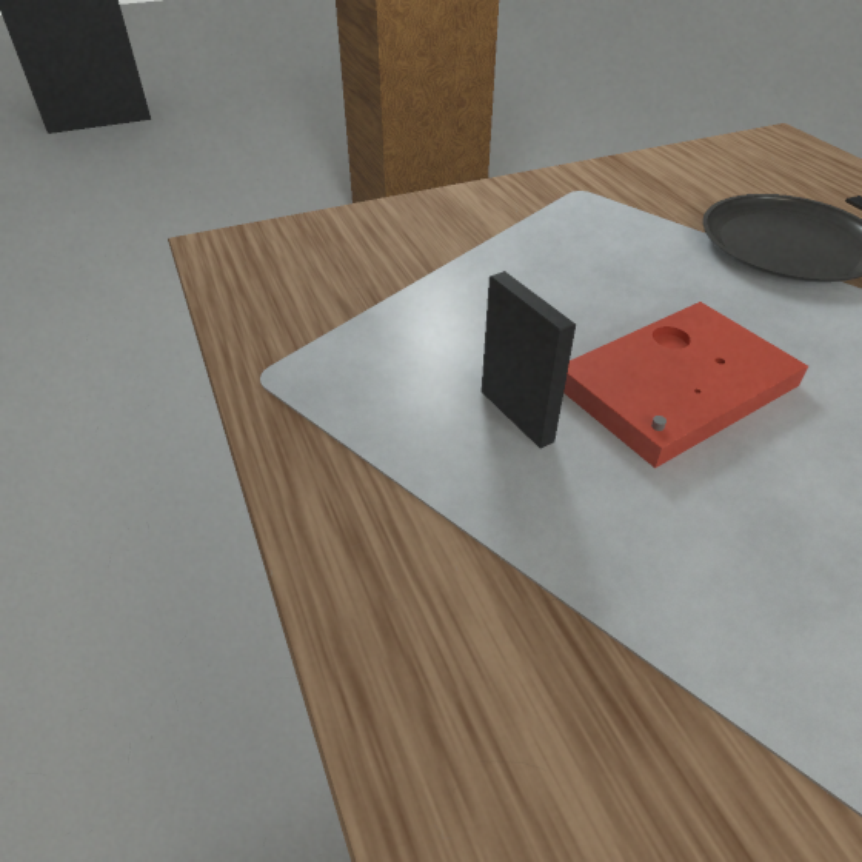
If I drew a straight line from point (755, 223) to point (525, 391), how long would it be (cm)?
40.1 centimetres
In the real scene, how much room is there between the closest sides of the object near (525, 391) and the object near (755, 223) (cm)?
28.3 centimetres
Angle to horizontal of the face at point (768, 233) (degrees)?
0 deg
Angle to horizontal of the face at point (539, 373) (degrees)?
90 deg
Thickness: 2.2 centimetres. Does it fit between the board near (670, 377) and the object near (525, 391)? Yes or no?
yes
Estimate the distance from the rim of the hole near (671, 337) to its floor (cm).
0.8 centimetres
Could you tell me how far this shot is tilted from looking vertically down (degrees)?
46 deg
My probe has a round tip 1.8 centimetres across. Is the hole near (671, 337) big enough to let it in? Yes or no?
yes
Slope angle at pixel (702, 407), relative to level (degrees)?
0 deg
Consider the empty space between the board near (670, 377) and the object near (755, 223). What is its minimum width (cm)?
9.3 centimetres
